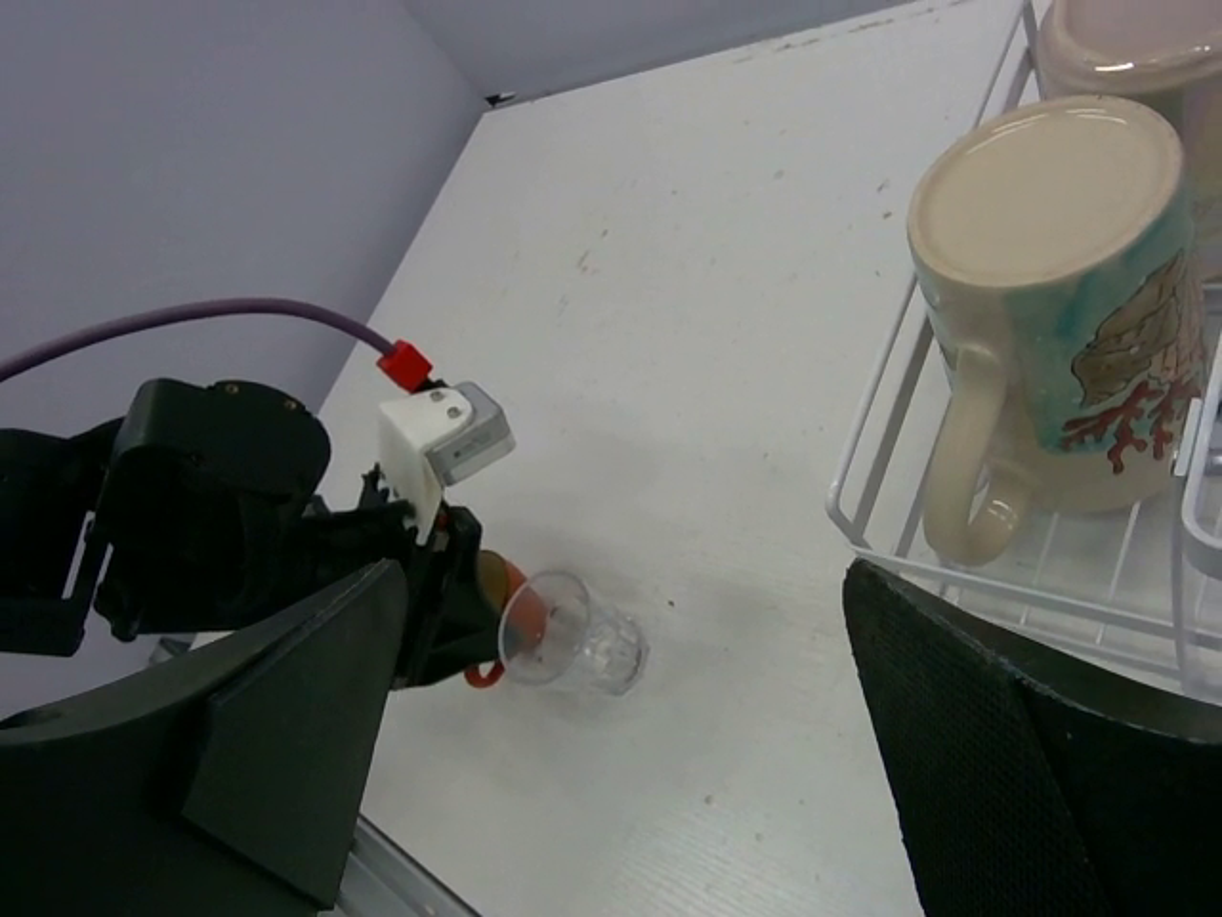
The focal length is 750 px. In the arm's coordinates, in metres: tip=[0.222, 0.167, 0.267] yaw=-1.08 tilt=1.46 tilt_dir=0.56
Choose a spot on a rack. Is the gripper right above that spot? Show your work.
Rack: pixel (1114, 587)
Spot straight below the gripper: (945, 769)
Error right in the image ≈ 0.086 m
Error up in the image ≈ 0.065 m
Image right, in the arm's axes = (cos(yaw), sin(yaw)) = (cos(-1.08), sin(-1.08)) = (0.471, -0.882)
Image up, in the arm's axes = (-sin(yaw), cos(yaw)) = (0.882, 0.471)
Move = error right · image right + error up · image up = 0.086 · (0.471, -0.882) + 0.065 · (0.882, 0.471) = (0.098, -0.045) m
Goal = tip + move = (0.222, 0.167) + (0.098, -0.045) = (0.320, 0.122) m
Length of the move = √(0.098² + (-0.045)²) = 0.108 m
Lined up (within 0.02 m)? 0.108 ≥ 0.02, so no
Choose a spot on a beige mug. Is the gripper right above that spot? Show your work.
Beige mug: pixel (1051, 224)
Spot straight below the gripper: (945, 769)
Error right in the image ≈ 0.099 m
Error up in the image ≈ 0.108 m
Image right, in the arm's axes = (cos(yaw), sin(yaw)) = (cos(-1.08), sin(-1.08)) = (0.471, -0.882)
Image up, in the arm's axes = (-sin(yaw), cos(yaw)) = (0.882, 0.471)
Move = error right · image right + error up · image up = 0.099 · (0.471, -0.882) + 0.108 · (0.882, 0.471) = (0.142, -0.036) m
Goal = tip + move = (0.222, 0.167) + (0.142, -0.036) = (0.364, 0.131) m
Length of the move = √(0.142² + (-0.036)²) = 0.146 m
Lined up (within 0.02 m)? 0.146 ≥ 0.02, so no
